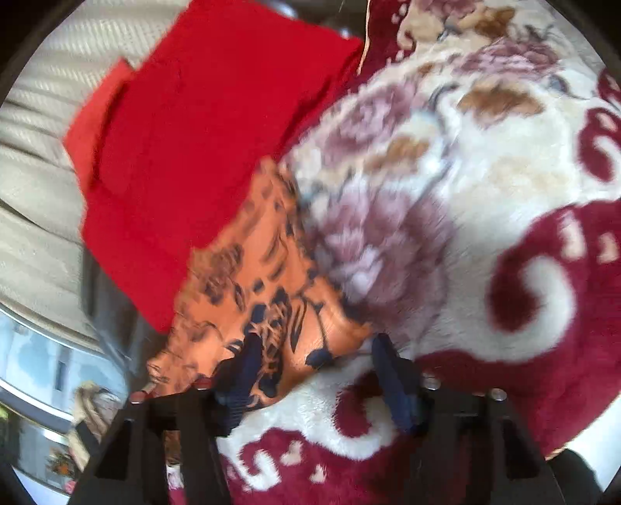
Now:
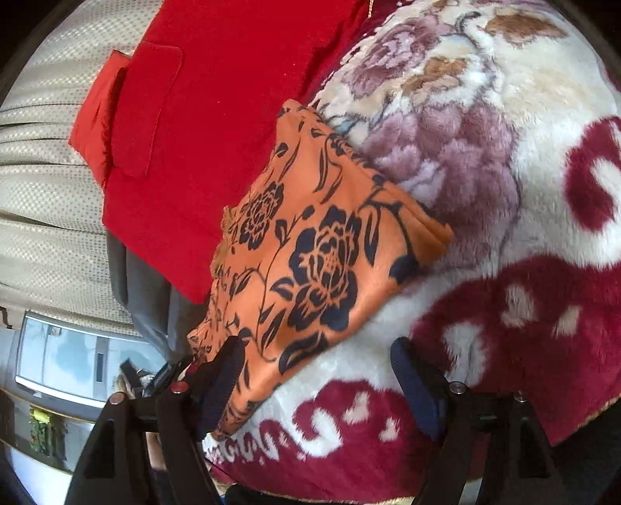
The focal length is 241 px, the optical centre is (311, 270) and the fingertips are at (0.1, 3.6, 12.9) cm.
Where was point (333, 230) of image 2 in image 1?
[279, 309]
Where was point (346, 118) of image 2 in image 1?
[312, 186]
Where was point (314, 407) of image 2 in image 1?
[256, 448]
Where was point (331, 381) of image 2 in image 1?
[271, 428]
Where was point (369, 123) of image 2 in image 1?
[330, 197]
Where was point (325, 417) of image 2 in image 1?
[266, 457]
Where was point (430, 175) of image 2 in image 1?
[370, 263]
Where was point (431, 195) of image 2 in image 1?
[366, 284]
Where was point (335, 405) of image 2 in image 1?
[274, 448]
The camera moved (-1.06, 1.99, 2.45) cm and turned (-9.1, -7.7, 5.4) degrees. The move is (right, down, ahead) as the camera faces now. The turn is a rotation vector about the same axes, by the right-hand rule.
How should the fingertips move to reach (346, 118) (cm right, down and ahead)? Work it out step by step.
Match in image 1: (312, 186)
Lens distortion: too large to triangulate
Estimated depth ≈ 18.6 cm
Right of the camera ≈ 3.2 cm
Down from the camera ≈ -13.8 cm
Offset = (right, down, depth) - fingertips = (3.2, -13.8, 18.6) - (0.1, 3.6, 12.9) = (3.1, -17.4, 5.7) cm
Would the fingertips close on that exact spot? no
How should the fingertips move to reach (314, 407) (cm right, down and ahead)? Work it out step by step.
Match in image 1: (256, 448)
Lens distortion: too large to triangulate
Estimated depth ≈ 15.1 cm
Right of the camera ≈ 0.2 cm
Down from the camera ≈ 9.7 cm
Offset = (right, down, depth) - fingertips = (0.2, 9.7, 15.1) - (0.1, 3.6, 12.9) = (0.1, 6.1, 2.2) cm
Would the fingertips close on that exact spot? no
